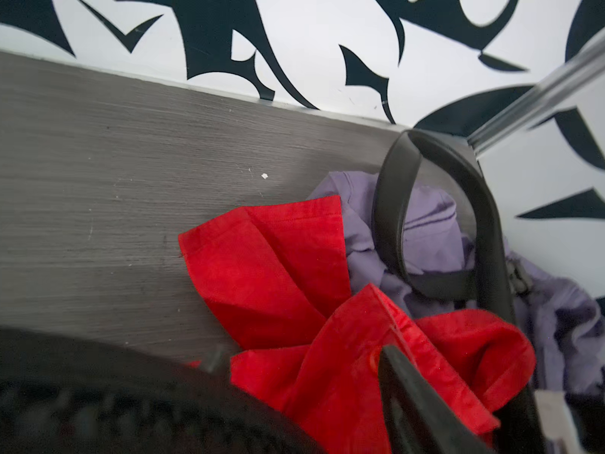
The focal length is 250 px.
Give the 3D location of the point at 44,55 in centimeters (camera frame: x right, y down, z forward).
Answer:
(-29.4, -18.2, 27.8)

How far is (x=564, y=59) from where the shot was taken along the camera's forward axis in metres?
0.367

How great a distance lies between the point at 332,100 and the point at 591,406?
39.0cm

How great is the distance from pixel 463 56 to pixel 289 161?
0.278 m

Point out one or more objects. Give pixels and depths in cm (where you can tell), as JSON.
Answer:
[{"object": "purple trousers", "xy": [432, 239], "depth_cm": 31.4}, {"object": "black belt", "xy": [389, 220]}]

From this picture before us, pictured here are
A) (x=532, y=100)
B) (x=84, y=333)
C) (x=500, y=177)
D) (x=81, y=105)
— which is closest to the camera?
(x=84, y=333)

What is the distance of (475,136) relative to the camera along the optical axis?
49.7 cm

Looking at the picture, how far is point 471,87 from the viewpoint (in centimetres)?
39.6

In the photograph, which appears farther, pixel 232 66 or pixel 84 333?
pixel 232 66

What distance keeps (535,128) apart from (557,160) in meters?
0.063

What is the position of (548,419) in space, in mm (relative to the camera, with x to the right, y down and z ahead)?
(167, 123, 180)

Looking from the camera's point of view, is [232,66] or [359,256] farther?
[232,66]

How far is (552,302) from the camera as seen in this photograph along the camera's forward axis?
0.326 metres

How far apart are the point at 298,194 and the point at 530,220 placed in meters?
0.414

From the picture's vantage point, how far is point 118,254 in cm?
23.6

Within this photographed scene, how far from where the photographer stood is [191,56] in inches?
12.08

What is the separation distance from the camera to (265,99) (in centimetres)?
37.3

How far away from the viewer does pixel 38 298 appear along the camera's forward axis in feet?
0.677
